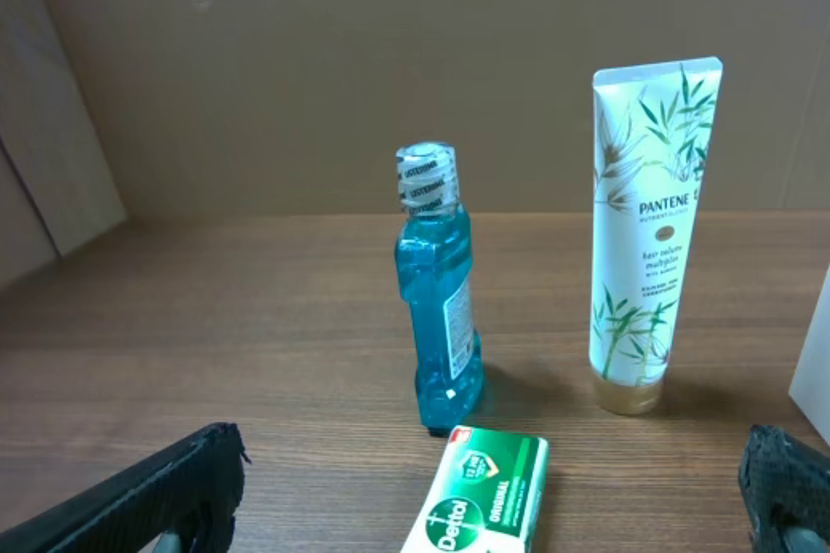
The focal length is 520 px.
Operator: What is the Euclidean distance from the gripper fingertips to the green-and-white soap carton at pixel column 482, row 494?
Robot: 18.4 cm.
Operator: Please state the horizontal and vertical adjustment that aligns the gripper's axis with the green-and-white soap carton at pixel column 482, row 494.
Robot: 0.6 cm left and 14.5 cm down.
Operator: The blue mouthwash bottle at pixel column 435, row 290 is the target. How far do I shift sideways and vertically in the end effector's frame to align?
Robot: 3.1 cm left and 6.1 cm down.
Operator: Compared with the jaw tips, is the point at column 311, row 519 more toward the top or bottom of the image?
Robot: Bottom.
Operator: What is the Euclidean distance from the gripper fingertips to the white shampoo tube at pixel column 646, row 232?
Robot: 20.7 cm.
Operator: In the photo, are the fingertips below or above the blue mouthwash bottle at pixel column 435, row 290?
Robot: Below.
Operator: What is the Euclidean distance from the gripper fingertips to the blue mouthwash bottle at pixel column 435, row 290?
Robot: 18.6 cm.
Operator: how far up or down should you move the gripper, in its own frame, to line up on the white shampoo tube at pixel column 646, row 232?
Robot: 3.4 cm down.
